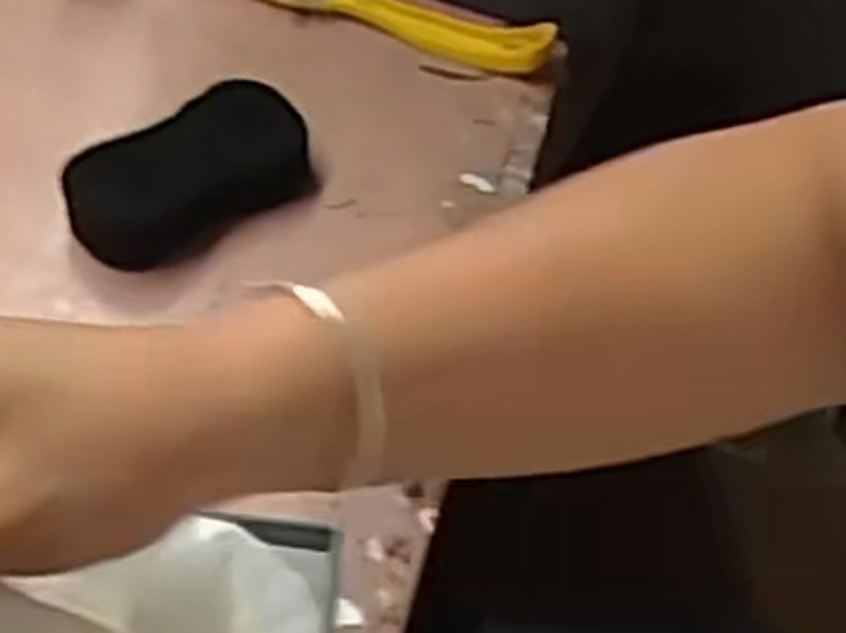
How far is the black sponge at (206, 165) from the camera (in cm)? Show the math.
Endpoints: (72, 238), (305, 122)
Physical size: about 12.9 cm
Size in pixels = sqrt((305 - 72)^2 + (238 - 122)^2) = 260 px
Focal length: about 1430 px
Depth = focal length * physical size / size in pixels = 1430 * 12.9 / 260 = 71.0 cm
